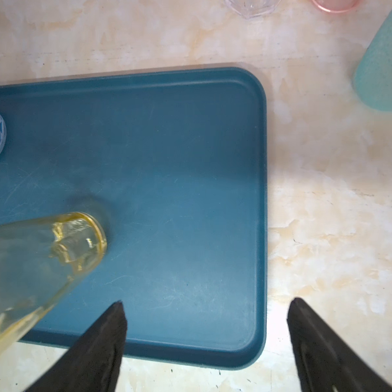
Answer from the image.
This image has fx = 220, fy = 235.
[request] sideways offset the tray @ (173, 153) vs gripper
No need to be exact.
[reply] The lateral move that lines the hand up with the tray @ (173, 153) is 0.03m left.
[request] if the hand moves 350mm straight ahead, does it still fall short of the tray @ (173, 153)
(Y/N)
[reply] N
